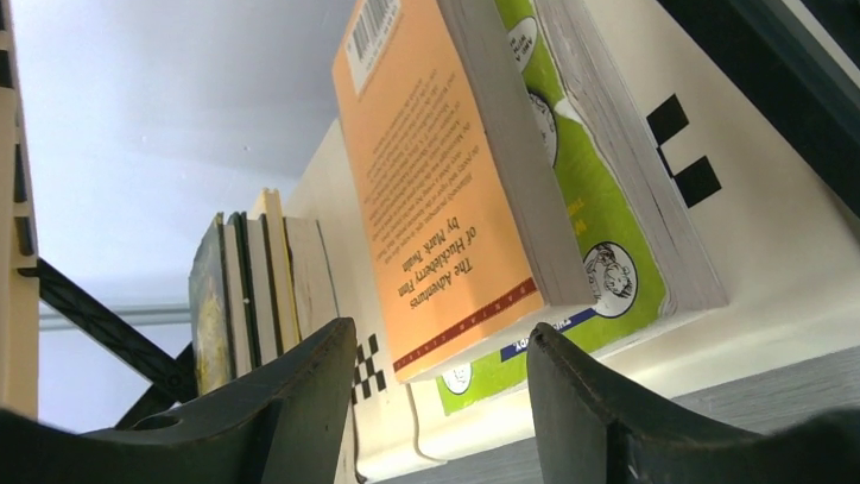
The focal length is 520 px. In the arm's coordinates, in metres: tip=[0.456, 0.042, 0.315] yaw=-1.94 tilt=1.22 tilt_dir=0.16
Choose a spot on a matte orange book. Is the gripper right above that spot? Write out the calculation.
Matte orange book: at (478, 265)
Going straight down, the gripper lands at: (502, 329)
Offset right in the image ≈ -0.010 m
Offset up in the image ≈ 0.021 m
Image right, in the arm's axes = (cos(yaw), sin(yaw)) = (cos(-1.94), sin(-1.94)) = (-0.361, -0.933)
Image up, in the arm's axes = (-sin(yaw), cos(yaw)) = (0.933, -0.361)
Move = offset right × image right + offset up × image up = -0.010 × (-0.361, -0.933) + 0.021 × (0.933, -0.361) = (0.023, 0.002) m
Target = tip + move = (0.456, 0.042) + (0.023, 0.002) = (0.479, 0.044) m
Distance to move = √(0.023² + 0.002²) = 0.023 m
Lined up (within 0.02 m)? 0.023 ≥ 0.02, so no
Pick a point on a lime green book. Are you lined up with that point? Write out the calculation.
Lime green book: at (652, 280)
Going straight down, the gripper lands at: (502, 329)
Offset right in the image ≈ 0.042 m
Offset up in the image ≈ 0.014 m
Image right, in the arm's axes = (cos(yaw), sin(yaw)) = (cos(-1.94), sin(-1.94)) = (-0.361, -0.933)
Image up, in the arm's axes = (-sin(yaw), cos(yaw)) = (0.933, -0.361)
Move = offset right × image right + offset up × image up = 0.042 × (-0.361, -0.933) + 0.014 × (0.933, -0.361) = (-0.002, -0.044) m
Target = tip + move = (0.456, 0.042) + (-0.002, -0.044) = (0.454, -0.002) m
Distance to move = √((-0.002)² + (-0.044)²) = 0.044 m
Lined up (within 0.02 m)? 0.044 ≥ 0.02, so no
